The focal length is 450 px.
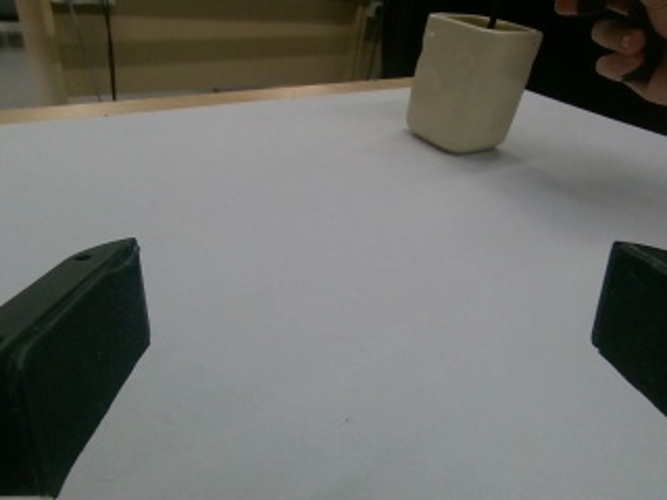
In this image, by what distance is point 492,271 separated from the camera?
0.275 meters

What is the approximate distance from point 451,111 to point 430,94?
0.027m

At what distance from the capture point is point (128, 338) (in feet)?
0.270

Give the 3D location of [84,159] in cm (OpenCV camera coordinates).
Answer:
(-17.8, -6.5, 31.6)

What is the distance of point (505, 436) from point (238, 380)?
109mm

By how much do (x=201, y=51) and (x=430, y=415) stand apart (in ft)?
5.509

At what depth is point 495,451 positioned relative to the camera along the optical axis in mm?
175

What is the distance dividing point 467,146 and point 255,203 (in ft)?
0.717

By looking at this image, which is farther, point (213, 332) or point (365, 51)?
point (365, 51)

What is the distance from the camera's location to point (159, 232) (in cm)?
26.0

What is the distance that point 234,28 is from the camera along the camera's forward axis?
1.609 meters

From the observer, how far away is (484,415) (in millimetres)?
188

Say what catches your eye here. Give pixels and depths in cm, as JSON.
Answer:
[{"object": "cup", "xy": [470, 84], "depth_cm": 38.5}]

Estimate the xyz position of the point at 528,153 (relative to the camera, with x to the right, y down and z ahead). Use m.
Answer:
(0.195, -0.097, 0.456)

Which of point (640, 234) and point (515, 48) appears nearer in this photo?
point (640, 234)

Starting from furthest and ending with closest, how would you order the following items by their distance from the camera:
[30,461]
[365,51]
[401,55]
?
[365,51], [401,55], [30,461]

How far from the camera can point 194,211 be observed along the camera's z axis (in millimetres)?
283

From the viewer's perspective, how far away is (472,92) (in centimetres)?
38.8
